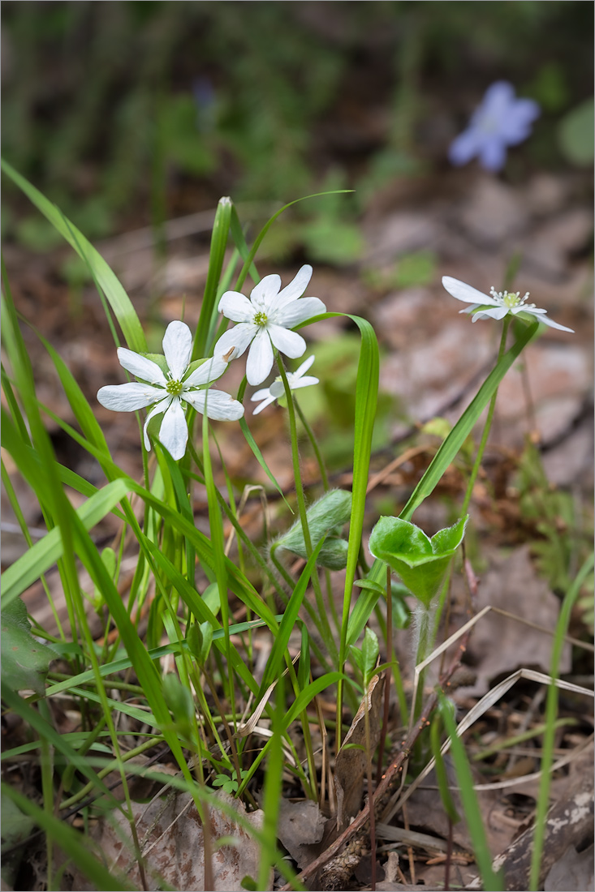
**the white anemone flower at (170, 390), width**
It's about 2.5 centimeters across.

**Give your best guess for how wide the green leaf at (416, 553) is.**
Best guess: 1.6 centimeters.

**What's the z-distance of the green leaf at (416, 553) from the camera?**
The depth is 14.8 centimeters.

